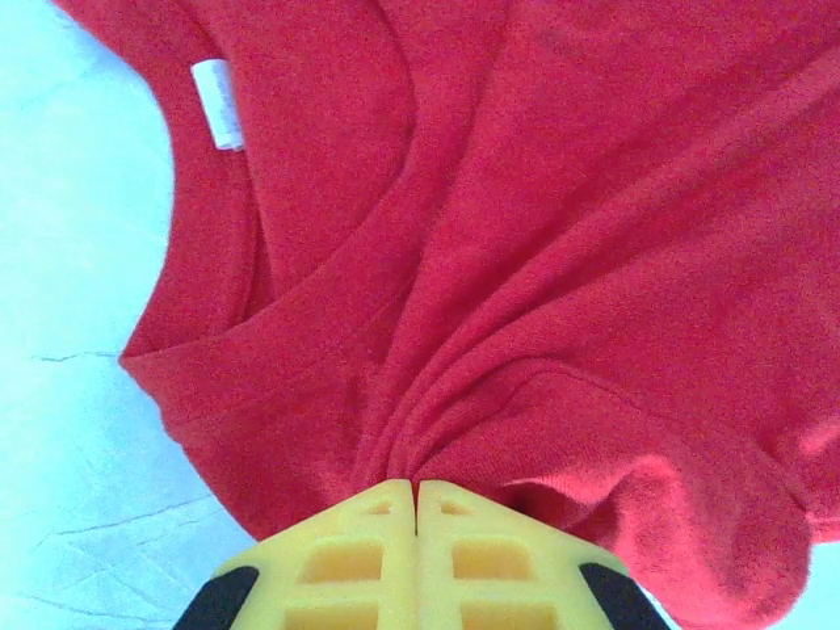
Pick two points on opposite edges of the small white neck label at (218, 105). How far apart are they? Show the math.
Physical size ≈ 2.7 cm
Edges: (207, 61), (229, 149)
Size in pixels = √((229 - 207)² + (149 - 61)²) = 91 px
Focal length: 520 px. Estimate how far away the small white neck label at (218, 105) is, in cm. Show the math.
Distance from the camera = focal length × physical size / size in pixels = 520 × 2.7 / 91 = 15.4 cm
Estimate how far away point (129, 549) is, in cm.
15.5
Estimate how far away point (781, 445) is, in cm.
14.1
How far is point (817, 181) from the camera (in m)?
0.146
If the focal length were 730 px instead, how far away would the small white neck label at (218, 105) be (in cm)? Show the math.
Distance from the camera = focal length × physical size / size in pixels = 730 × 2.7 / 91 = 21.7 cm
